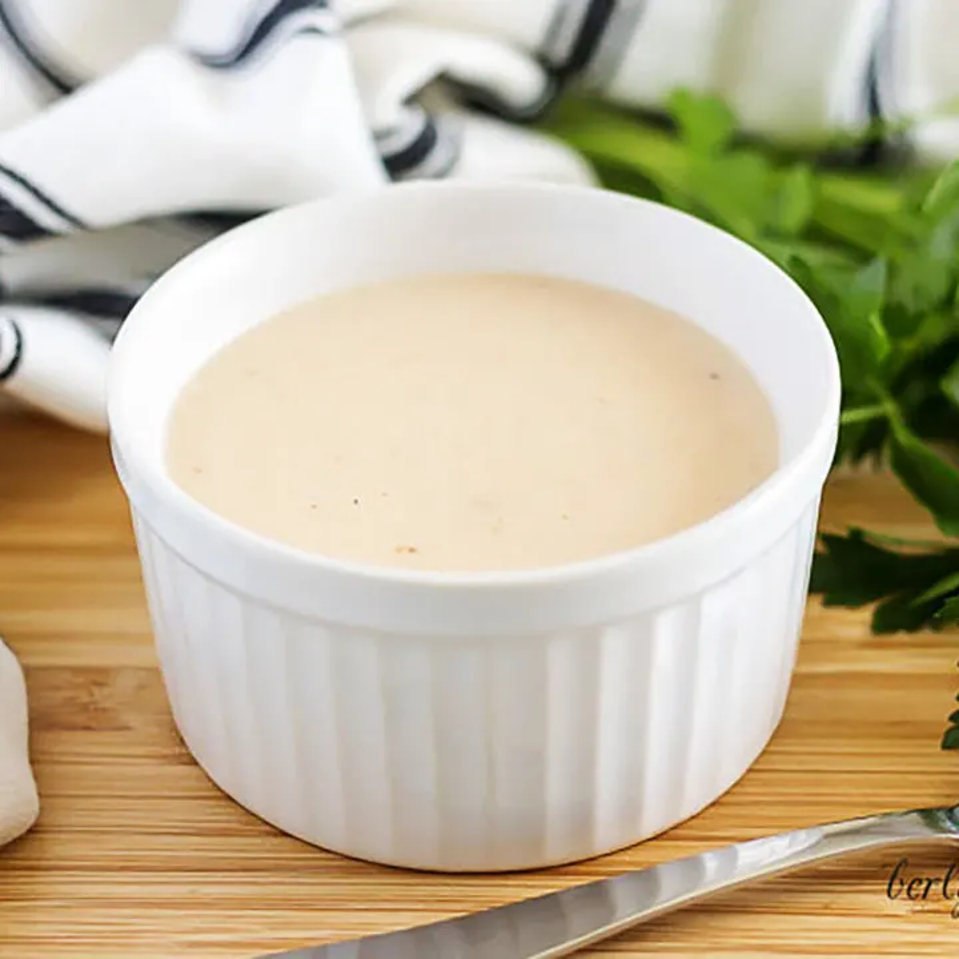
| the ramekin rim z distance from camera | 0.31 meters |
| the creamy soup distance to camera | 0.36 meters |
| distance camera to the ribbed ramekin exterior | 0.32 meters |
